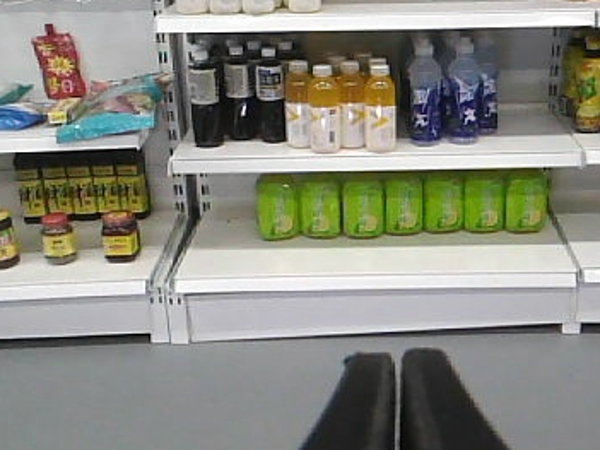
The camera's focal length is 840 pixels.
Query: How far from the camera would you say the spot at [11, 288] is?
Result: 6 ft
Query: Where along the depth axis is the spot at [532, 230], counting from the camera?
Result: 7 ft
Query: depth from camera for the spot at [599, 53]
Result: 6 ft
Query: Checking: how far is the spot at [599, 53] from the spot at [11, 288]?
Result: 4 ft
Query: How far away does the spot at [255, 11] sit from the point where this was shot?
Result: 6 ft
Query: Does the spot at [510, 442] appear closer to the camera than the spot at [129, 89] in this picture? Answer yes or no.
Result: yes
